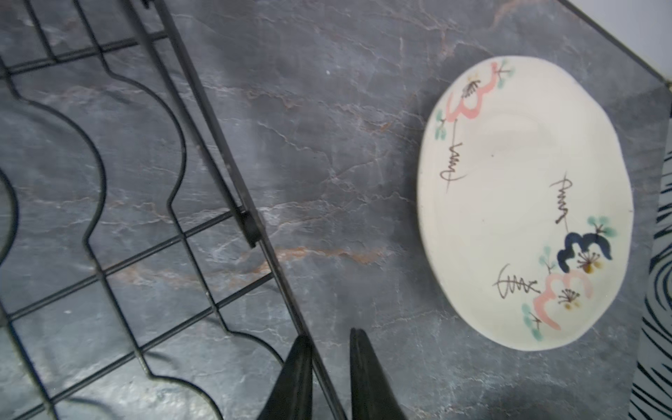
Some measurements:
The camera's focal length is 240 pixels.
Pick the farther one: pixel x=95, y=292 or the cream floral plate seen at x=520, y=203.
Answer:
cream floral plate seen at x=520, y=203
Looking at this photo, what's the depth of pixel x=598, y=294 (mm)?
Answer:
181
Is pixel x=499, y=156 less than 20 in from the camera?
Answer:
yes
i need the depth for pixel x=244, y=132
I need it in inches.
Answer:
5.7
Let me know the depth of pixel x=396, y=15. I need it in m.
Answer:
0.177
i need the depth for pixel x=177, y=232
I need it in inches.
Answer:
5.3
